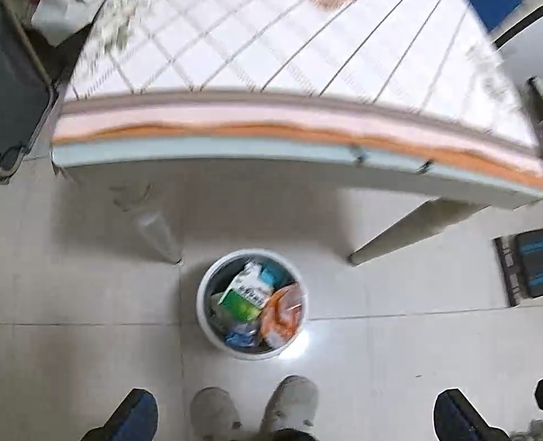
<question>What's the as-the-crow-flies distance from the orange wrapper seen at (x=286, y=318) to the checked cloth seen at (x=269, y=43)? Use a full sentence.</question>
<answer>As the crow flies, the orange wrapper seen at (x=286, y=318) to the checked cloth seen at (x=269, y=43) is 53.4 cm.</answer>
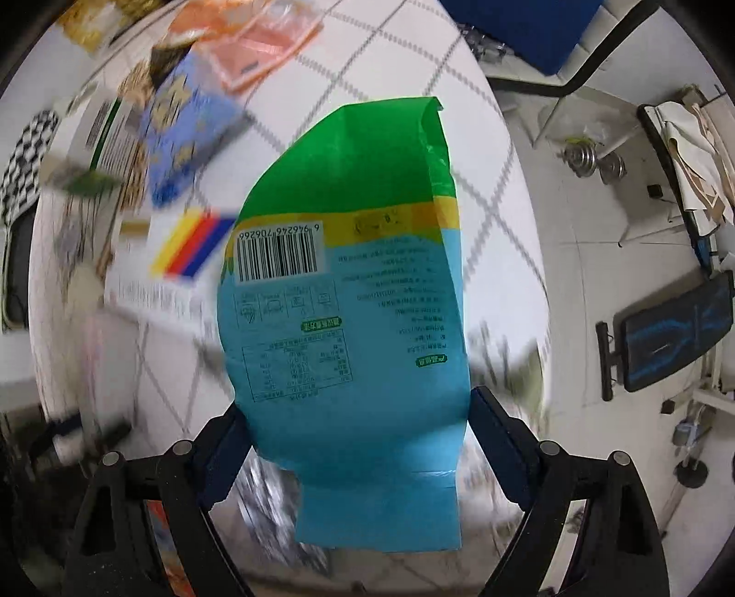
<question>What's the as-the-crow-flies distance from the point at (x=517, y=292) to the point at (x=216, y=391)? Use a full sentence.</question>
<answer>As the crow flies, the point at (x=517, y=292) to the point at (x=216, y=391) is 16.8 cm.</answer>
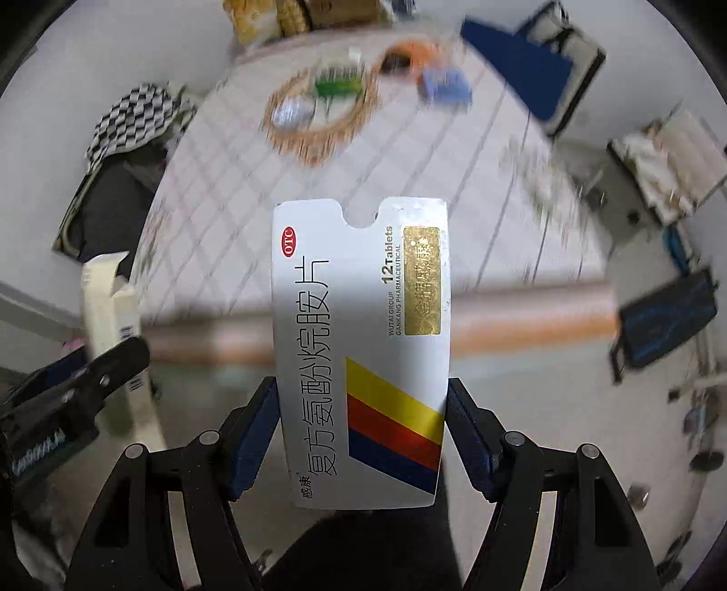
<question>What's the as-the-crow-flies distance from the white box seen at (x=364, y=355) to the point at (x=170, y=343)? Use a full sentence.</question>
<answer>As the crow flies, the white box seen at (x=364, y=355) to the point at (x=170, y=343) is 31.0 cm.</answer>
